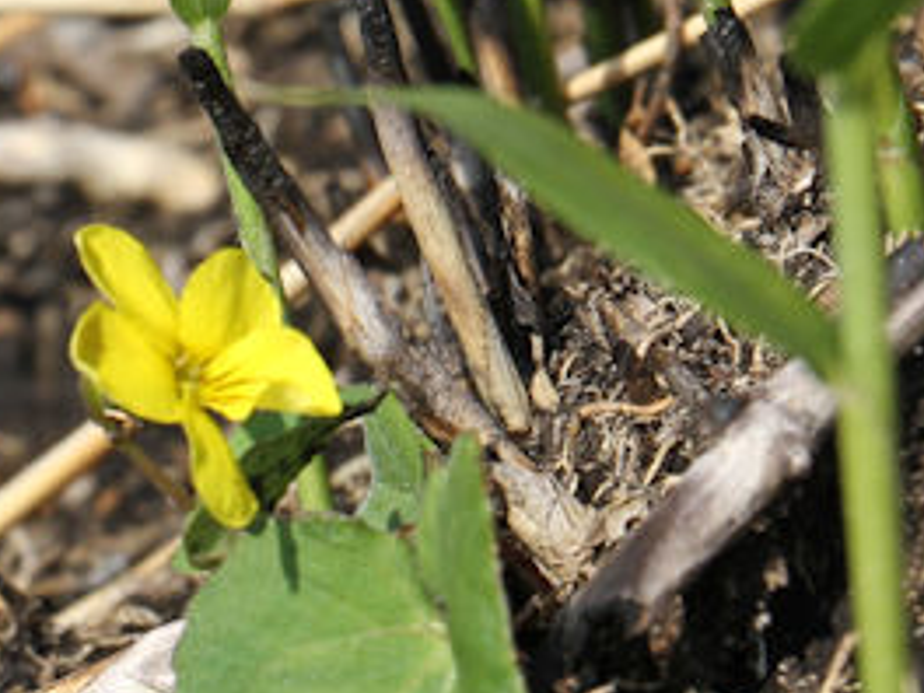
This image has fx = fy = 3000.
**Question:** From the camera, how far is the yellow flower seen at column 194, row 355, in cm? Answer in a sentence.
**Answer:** The z-distance from the camera to the yellow flower seen at column 194, row 355 is 18.1 cm.

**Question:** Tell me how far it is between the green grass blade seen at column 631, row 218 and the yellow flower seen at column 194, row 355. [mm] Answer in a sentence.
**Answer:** The estimated distance from the yellow flower seen at column 194, row 355 to the green grass blade seen at column 631, row 218 is 42 mm.

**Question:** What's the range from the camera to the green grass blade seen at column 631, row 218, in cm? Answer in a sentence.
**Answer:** The green grass blade seen at column 631, row 218 sits 14.5 cm from the camera.

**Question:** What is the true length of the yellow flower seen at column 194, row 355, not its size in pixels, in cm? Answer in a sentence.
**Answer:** The actual length of the yellow flower seen at column 194, row 355 is close to 2.0 cm.

